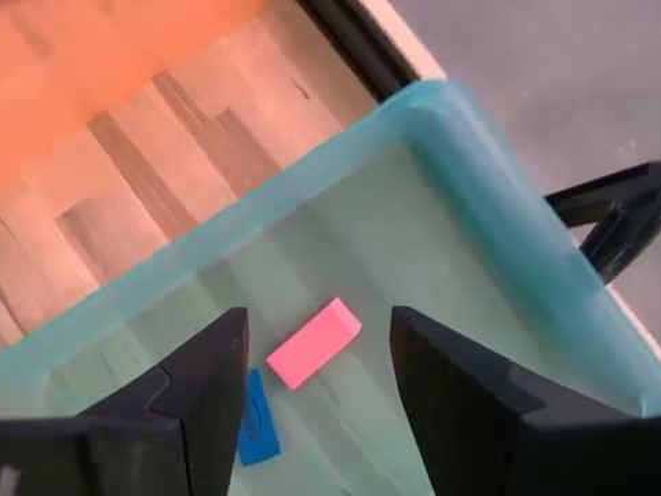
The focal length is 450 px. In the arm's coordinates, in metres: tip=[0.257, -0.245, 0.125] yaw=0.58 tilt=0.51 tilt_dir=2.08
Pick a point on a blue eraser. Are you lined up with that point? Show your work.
Blue eraser: pixel (258, 418)
Spot straight below the gripper: (293, 320)
Gap right in the picture ≈ -0.018 m
Gap up in the picture ≈ -0.048 m
Picture right, in the arm's axes = (cos(yaw), sin(yaw)) = (cos(0.58), sin(0.58)) = (0.836, 0.548)
Picture up, in the arm's axes = (-sin(yaw), cos(yaw)) = (-0.548, 0.836)
Move = gap right × picture right + gap up × picture up = -0.018 × (0.836, 0.548) + (-0.048) × (-0.548, 0.836) = (0.011, -0.050) m
Goal = tip + move = (0.257, -0.245) + (0.011, -0.050) = (0.268, -0.295) m
Length of the move = √(0.011² + (-0.050)²) = 0.051 m
Lined up (within 0.02 m)? 0.051 ≥ 0.02, so no
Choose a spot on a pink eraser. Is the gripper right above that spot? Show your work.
Pink eraser: pixel (313, 342)
Spot straight below the gripper: (293, 320)
Gap right in the picture ≈ 0.010 m
Gap up in the picture ≈ -0.011 m
Picture right, in the arm's axes = (cos(yaw), sin(yaw)) = (cos(0.58), sin(0.58)) = (0.836, 0.548)
Picture up, in the arm's axes = (-sin(yaw), cos(yaw)) = (-0.548, 0.836)
Move = gap right × picture right + gap up × picture up = 0.010 × (0.836, 0.548) + (-0.011) × (-0.548, 0.836) = (0.014, -0.004) m
Goal = tip + move = (0.257, -0.245) + (0.014, -0.004) = (0.271, -0.249) m
Length of the move = √(0.014² + (-0.004)²) = 0.015 m
Lined up (within 0.02 m)? 0.015 < 0.02, so yes
